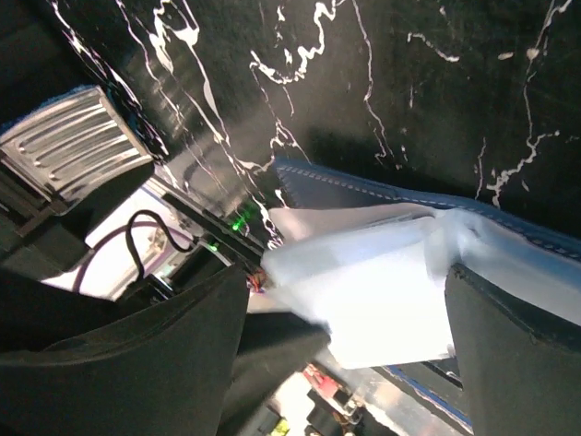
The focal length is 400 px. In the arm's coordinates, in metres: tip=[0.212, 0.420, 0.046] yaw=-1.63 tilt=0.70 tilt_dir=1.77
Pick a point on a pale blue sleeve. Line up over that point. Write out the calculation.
Pale blue sleeve: pixel (365, 302)
Spot straight below the gripper: (345, 270)
Gap right in the picture ≈ 0.012 m
Gap up in the picture ≈ -0.010 m
Picture right, in the arm's axes = (cos(yaw), sin(yaw)) = (cos(-1.63), sin(-1.63)) = (-0.059, -0.998)
Picture up, in the arm's axes = (-sin(yaw), cos(yaw)) = (0.998, -0.059)
Move = gap right × picture right + gap up × picture up = 0.012 × (-0.059, -0.998) + (-0.010) × (0.998, -0.059) = (-0.011, -0.011) m
New position = tip + move = (0.212, 0.420) + (-0.011, -0.011) = (0.201, 0.409) m
Length of the move = √((-0.011)² + (-0.011)²) = 0.016 m
Lined up already (within 0.02 m)? 0.016 < 0.02, so yes
